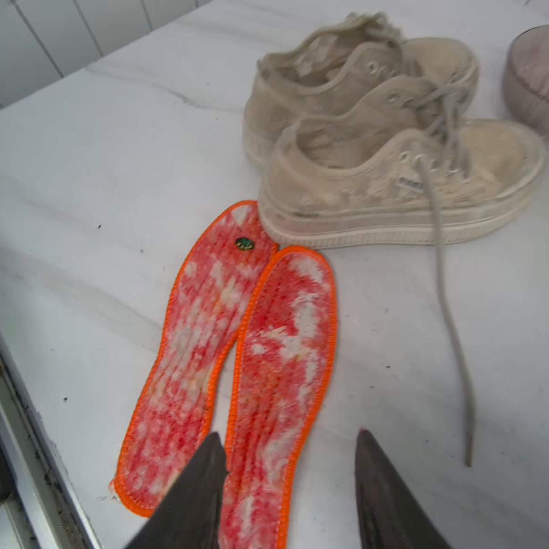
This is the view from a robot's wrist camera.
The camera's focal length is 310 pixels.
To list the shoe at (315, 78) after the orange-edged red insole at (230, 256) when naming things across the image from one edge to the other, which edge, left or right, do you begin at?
left

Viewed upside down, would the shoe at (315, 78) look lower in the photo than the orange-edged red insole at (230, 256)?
yes

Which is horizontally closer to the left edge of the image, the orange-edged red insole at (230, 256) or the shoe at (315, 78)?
the orange-edged red insole

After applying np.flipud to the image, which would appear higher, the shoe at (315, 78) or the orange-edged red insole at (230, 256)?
the orange-edged red insole

